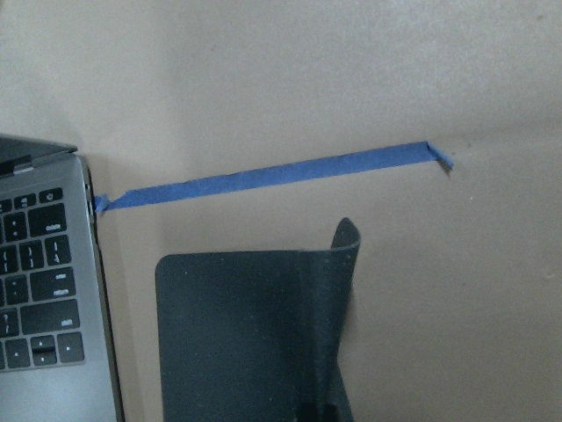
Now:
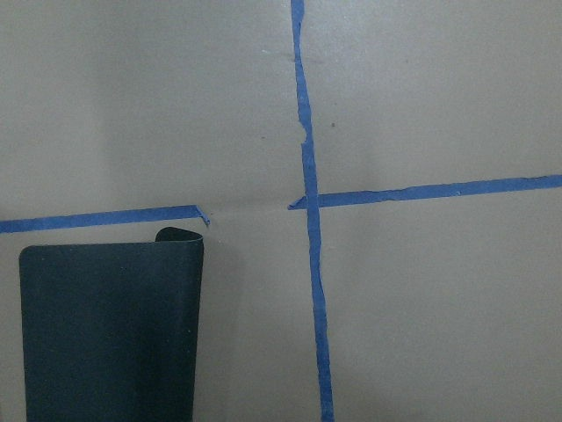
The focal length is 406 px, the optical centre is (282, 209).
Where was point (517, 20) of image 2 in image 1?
out of view
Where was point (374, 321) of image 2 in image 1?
out of view
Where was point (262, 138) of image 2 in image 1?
[537, 20]
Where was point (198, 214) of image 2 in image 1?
[432, 156]
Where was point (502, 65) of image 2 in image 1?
out of view
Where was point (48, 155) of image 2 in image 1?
[201, 92]
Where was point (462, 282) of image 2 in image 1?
out of view
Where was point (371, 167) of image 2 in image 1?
out of view
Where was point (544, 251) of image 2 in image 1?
out of view
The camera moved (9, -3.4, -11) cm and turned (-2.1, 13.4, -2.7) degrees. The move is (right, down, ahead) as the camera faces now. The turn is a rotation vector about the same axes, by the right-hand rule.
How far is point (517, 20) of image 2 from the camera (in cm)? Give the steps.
Same point in image 1: out of view, so can't triangulate
Depth: about 30.9 cm
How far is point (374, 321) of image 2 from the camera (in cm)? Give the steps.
Same point in image 1: out of view, so can't triangulate
Depth: about 31.4 cm
